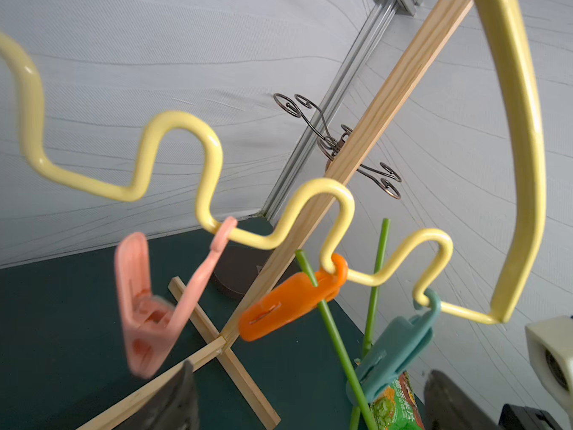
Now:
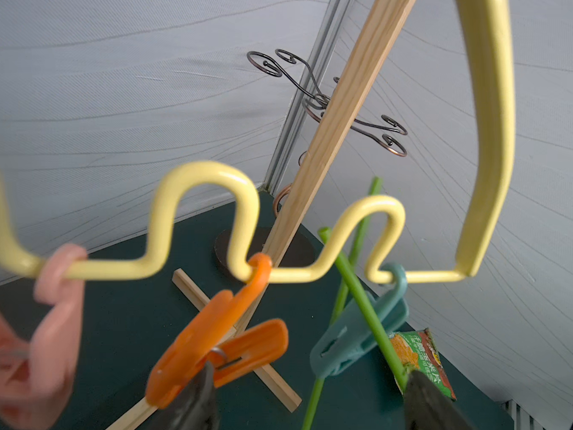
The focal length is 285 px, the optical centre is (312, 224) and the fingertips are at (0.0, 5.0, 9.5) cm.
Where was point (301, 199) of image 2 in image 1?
[306, 226]
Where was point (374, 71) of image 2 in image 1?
[382, 125]
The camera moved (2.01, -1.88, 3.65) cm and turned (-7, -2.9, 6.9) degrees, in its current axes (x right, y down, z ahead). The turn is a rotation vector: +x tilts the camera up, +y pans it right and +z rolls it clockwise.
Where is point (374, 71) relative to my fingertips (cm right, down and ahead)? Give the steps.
In image 1: (382, 125)
Lens distortion: small, but non-square pixels can throw off triangulation
Depth by eye ≈ 21.7 cm
Right of the camera ≈ 4.7 cm
Down from the camera ≈ -11.0 cm
Offset = (right, down, depth) - fingertips = (4.7, -11.0, 21.7) - (0.0, 5.0, 9.5) = (4.7, -16.0, 12.2) cm
If I closed now, would that point be between the fingertips? no
